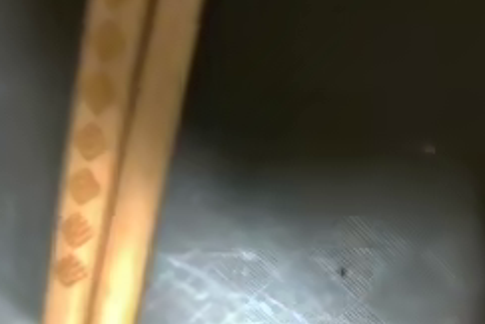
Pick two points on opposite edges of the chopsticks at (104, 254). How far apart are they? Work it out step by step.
Actual size ≈ 1.5 cm
Opposite edges: (54, 244), (148, 263)
Apparent size = √((148 - 54)² + (263 - 244)²) = 96 px
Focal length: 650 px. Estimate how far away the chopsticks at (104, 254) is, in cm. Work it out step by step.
Distance = focal length · actual size / apparent size = 650 · 1.5 / 96 = 10.2 cm
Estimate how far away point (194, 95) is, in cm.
9.7
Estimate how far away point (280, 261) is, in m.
0.107
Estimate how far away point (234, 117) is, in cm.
9.8
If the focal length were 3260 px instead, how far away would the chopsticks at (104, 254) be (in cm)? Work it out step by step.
Distance = focal length · actual size / apparent size = 3260 · 1.5 / 96 = 50.9 cm
